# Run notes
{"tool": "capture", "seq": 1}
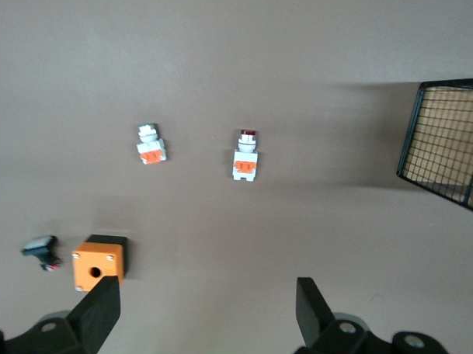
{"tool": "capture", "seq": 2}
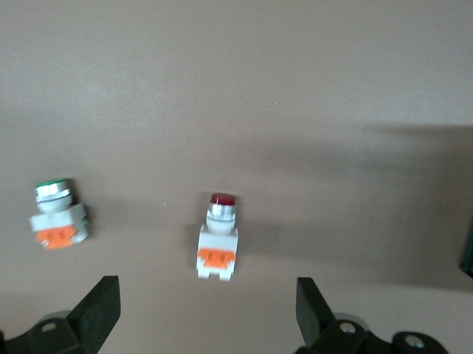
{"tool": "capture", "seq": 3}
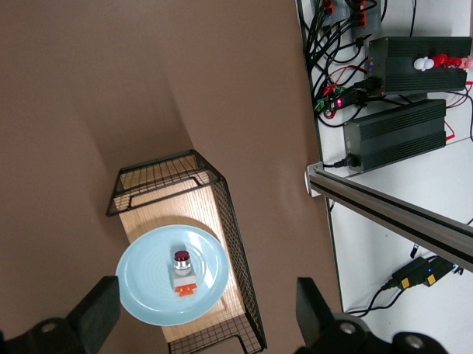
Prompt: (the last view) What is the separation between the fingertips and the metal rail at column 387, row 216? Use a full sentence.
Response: Measured from the fingertips, the metal rail at column 387, row 216 is 40.8 cm away.

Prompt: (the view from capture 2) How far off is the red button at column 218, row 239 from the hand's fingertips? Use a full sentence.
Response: Measured from the fingertips, the red button at column 218, row 239 is 12.1 cm away.

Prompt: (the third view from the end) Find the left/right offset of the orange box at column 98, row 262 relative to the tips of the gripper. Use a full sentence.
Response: The left/right gap between the gripper fingers and the orange box at column 98, row 262 measures 20.7 cm left.

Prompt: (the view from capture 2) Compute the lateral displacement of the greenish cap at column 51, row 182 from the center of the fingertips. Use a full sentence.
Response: The sideways correction needed to align the end effector with the greenish cap at column 51, row 182 is 15.6 cm left.

